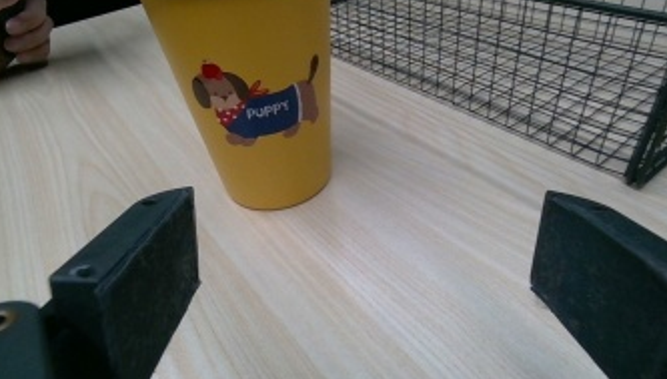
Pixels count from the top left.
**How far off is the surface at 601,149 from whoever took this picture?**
The camera is 228 millimeters from the surface at 601,149.

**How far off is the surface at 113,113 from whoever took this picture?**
The camera is 323 millimeters from the surface at 113,113.

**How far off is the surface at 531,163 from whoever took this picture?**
The camera is 229 millimeters from the surface at 531,163.

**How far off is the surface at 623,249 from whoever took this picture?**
The camera is 73 millimeters from the surface at 623,249.

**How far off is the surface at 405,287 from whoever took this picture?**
The camera is 177 millimeters from the surface at 405,287.

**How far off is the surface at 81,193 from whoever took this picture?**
The camera is 247 millimeters from the surface at 81,193.

